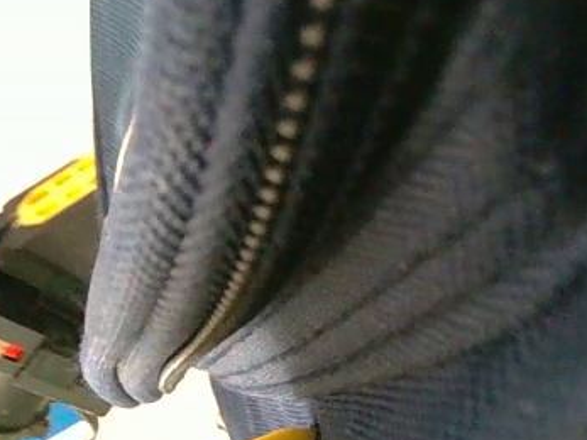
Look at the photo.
Comparing how far the point at <61, 2> and the point at <2, 143> are from the camera, the nearer is the point at <61, 2>.
The point at <2, 229> has a depth from the camera of 27 centimeters.
The point at <32, 137> lies at roughly 76 centimeters from the camera.
